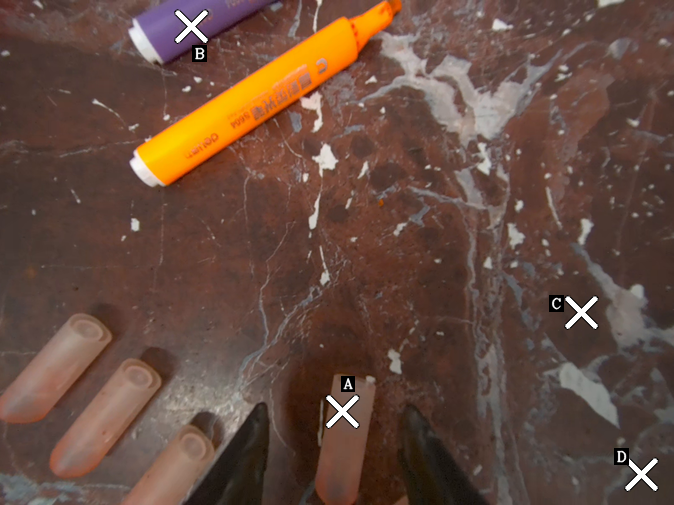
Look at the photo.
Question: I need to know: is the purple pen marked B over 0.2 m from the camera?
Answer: no

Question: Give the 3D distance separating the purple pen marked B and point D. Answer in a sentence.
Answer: Measured in 3D, the distance from the purple pen marked B to point D is 0.238 m.

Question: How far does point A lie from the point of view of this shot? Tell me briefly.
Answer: From the lens, point A is about 0.109 m away.

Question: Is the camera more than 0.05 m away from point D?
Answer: yes

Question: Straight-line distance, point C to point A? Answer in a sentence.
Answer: Measured point to point, point C and point A are 0.100 m apart.

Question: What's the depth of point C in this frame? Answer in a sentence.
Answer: Looking through the camera, point C is about 0.113 m away.

